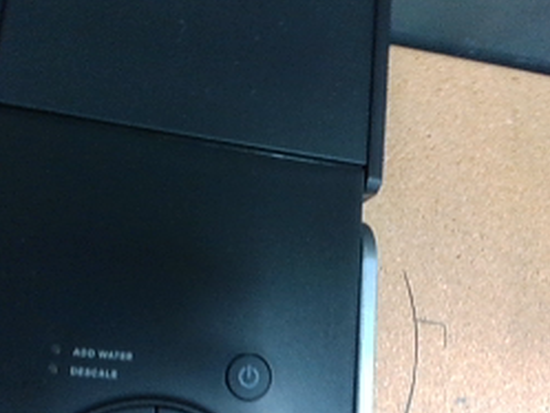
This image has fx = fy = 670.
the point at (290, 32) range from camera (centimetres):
21
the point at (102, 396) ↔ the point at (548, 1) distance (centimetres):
51
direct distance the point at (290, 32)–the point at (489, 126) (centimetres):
42
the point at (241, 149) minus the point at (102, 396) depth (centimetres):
3
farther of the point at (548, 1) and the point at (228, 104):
point at (548, 1)
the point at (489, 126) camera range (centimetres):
59
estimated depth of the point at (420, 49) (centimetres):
60
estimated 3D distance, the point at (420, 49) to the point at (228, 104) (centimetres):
44
